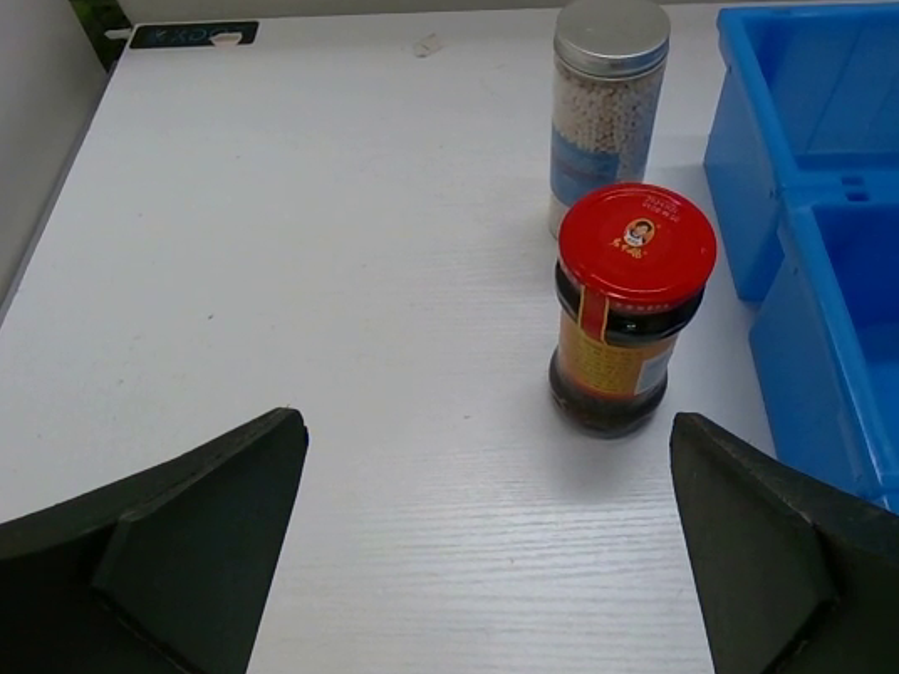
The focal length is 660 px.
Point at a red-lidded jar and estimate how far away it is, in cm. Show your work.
Location: (638, 240)
Endpoints: (558, 284), (682, 330)
Size in the image = √((682 - 558)² + (330 - 284)²) = 132 px
Real size ≈ 5.6 cm
Distance = focal length × real size / size in the image = 660 × 5.6 / 132 = 28.0 cm
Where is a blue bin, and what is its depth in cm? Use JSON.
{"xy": [852, 101], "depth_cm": 44.3}
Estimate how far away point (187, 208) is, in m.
0.473
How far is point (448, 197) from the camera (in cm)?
47.3
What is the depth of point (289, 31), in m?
0.581
